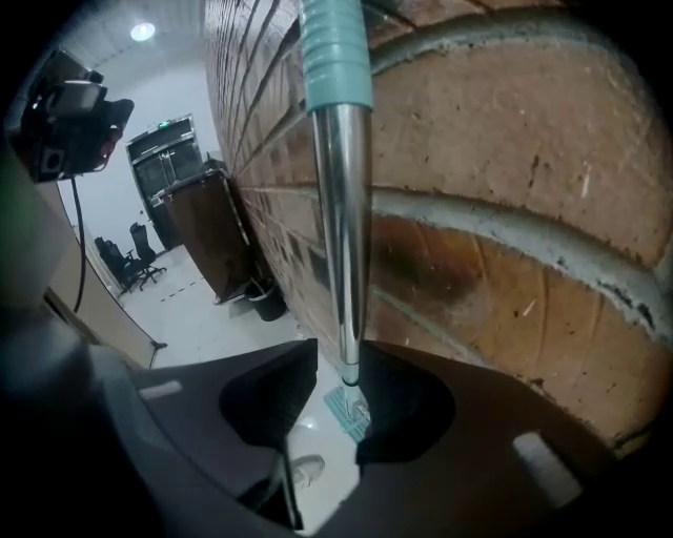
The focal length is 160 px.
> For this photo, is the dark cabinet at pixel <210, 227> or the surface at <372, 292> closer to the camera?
In the depth comparison of the dark cabinet at pixel <210, 227> and the surface at <372, 292>, the closer one is the surface at <372, 292>.
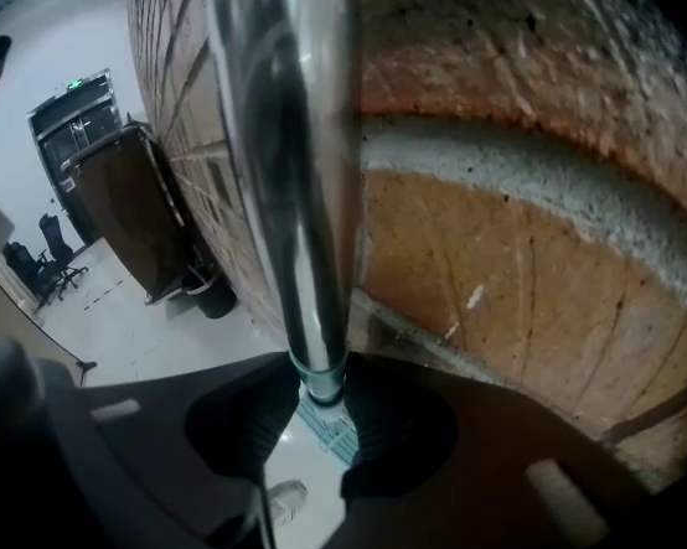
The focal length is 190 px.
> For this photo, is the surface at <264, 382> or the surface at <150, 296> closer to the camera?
In the depth comparison of the surface at <264, 382> and the surface at <150, 296>, the closer one is the surface at <264, 382>.
